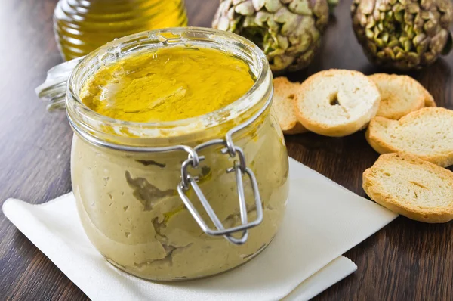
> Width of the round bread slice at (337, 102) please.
5.1 cm.
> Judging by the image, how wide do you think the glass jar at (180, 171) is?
11.0 cm.
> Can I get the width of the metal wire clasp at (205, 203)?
3.1 cm.
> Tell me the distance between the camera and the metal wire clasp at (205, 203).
37.1 cm.
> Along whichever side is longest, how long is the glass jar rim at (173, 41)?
9.6 cm.
